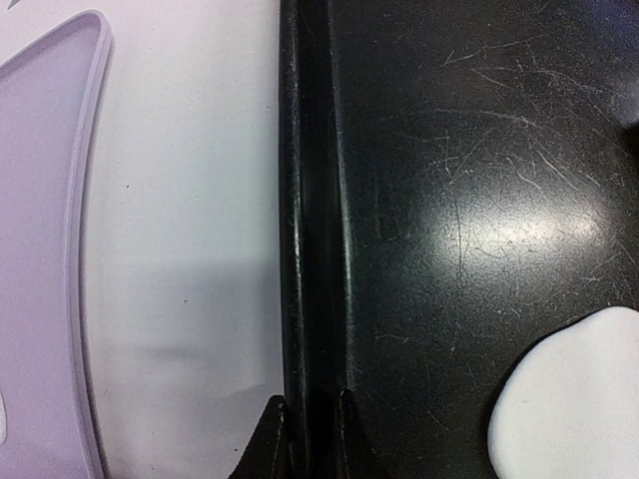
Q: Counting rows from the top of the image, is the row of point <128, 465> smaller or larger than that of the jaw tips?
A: larger
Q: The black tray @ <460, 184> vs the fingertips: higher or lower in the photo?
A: higher
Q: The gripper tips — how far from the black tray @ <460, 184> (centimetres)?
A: approximately 8.5 cm
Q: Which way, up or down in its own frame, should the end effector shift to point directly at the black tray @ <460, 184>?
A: up
